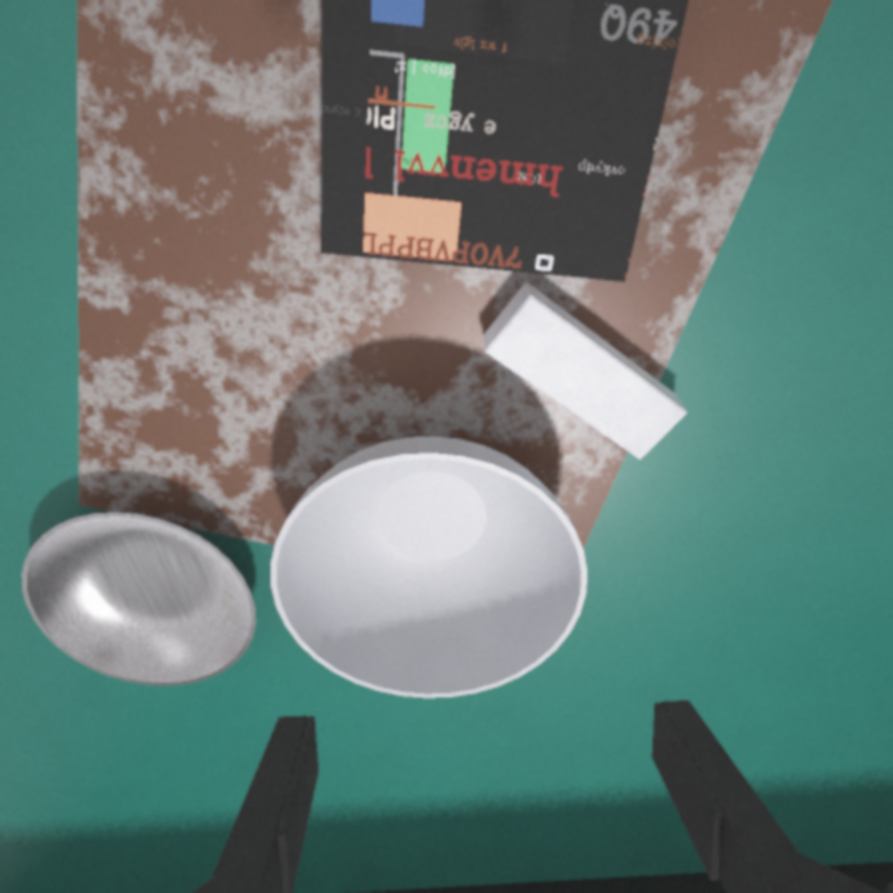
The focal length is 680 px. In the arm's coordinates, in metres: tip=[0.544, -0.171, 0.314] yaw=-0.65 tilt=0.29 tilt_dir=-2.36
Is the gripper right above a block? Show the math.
Block: at (582, 372)
Going straight down, the gripper lands at: (463, 320)
Error right in the picture ≈ 0.064 m
Error up in the picture ≈ -0.022 m
Picture right, in the arm's axes = (cos(yaw), sin(yaw)) = (cos(-0.65), sin(-0.65)) = (0.796, -0.605)
Picture up, in the arm's axes = (-sin(yaw), cos(yaw)) = (0.605, 0.796)
Move = error right × picture right + error up × picture up = 0.064 × (0.796, -0.605) + (-0.022) × (0.605, 0.796) = (0.038, -0.056) m
Target = tip + move = (0.544, -0.171) + (0.038, -0.056) = (0.582, -0.227) m
Distance to move = √(0.038² + (-0.056)²) = 0.068 m
Lined up (within 0.02 m)? 0.068 ≥ 0.02, so no
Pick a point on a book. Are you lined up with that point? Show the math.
Book: at (493, 129)
Going straight down, the gripper lands at: (463, 320)
Error right in the picture ≈ 0.014 m
Error up in the picture ≈ 0.097 m
Picture right, in the arm's axes = (cos(yaw), sin(yaw)) = (cos(-0.65), sin(-0.65)) = (0.796, -0.605)
Picture up, in the arm's axes = (-sin(yaw), cos(yaw)) = (0.605, 0.796)
Move = error right × picture right + error up × picture up = 0.014 × (0.796, -0.605) + 0.097 × (0.605, 0.796) = (0.070, 0.069) m
Target = tip + move = (0.544, -0.171) + (0.070, 0.069) = (0.614, -0.102) m
Distance to move = √(0.070² + 0.069²) = 0.098 m
Lined up (within 0.02 m)? 0.098 ≥ 0.02, so no
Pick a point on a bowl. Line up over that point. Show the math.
Bowl: at (429, 568)
Going straight down, the gripper lands at: (463, 320)
Error right in the picture ≈ -0.023 m
Error up in the picture ≈ -0.172 m
Picture right, in the arm's axes = (cos(yaw), sin(yaw)) = (cos(-0.65), sin(-0.65)) = (0.796, -0.605)
Picture up, in the arm's axes = (-sin(yaw), cos(yaw)) = (0.605, 0.796)
Move = error right × picture right + error up × picture up = -0.023 × (0.796, -0.605) + (-0.172) × (0.605, 0.796) = (-0.122, -0.123) m
Target = tip + move = (0.544, -0.171) + (-0.122, -0.123) = (0.422, -0.294) m
Distance to move = √((-0.122)² + (-0.123)²) = 0.173 m
Already lined up (within 0.02 m)? 0.173 ≥ 0.02, so no
